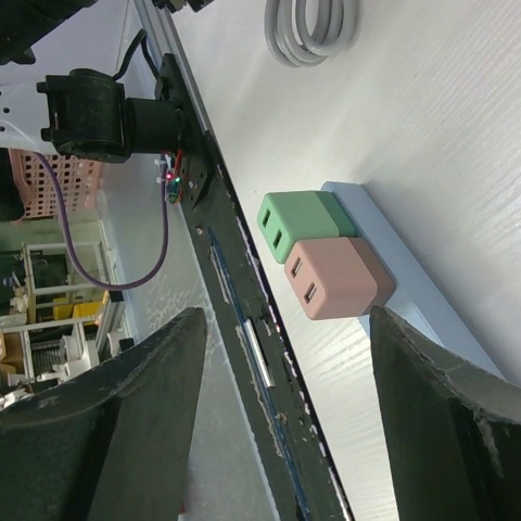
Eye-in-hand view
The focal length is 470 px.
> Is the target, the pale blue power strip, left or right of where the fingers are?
Right
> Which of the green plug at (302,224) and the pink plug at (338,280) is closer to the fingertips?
The pink plug
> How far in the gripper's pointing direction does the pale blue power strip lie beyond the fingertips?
2.1 inches
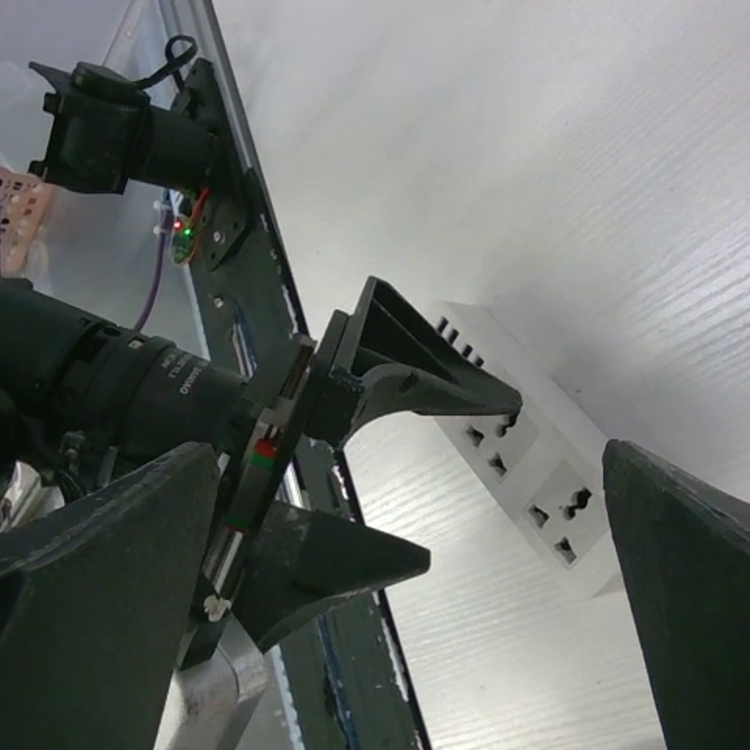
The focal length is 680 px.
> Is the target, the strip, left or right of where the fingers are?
Right
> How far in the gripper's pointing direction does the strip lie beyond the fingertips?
2.9 inches
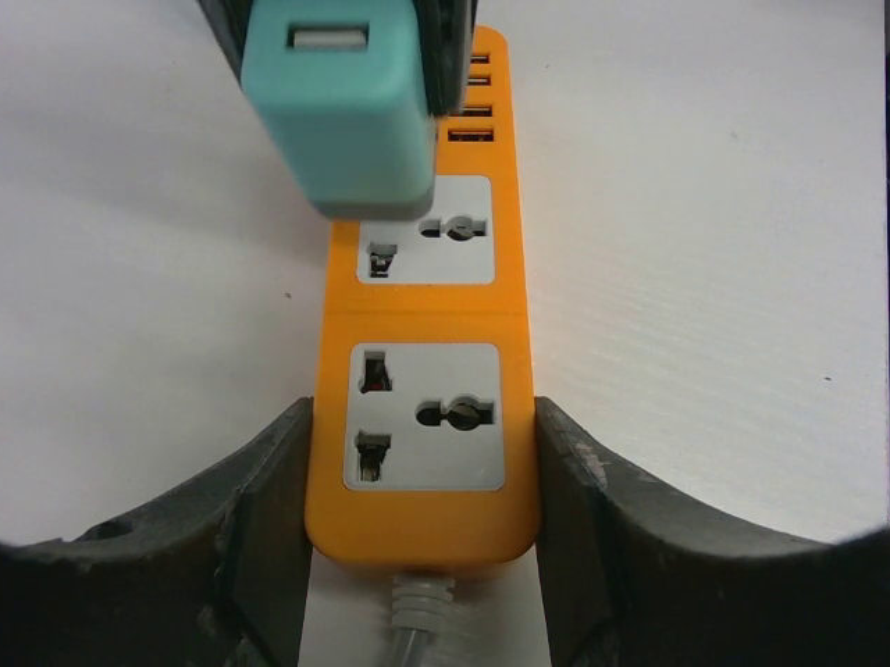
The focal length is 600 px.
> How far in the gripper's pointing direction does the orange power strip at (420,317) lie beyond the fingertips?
0.4 inches
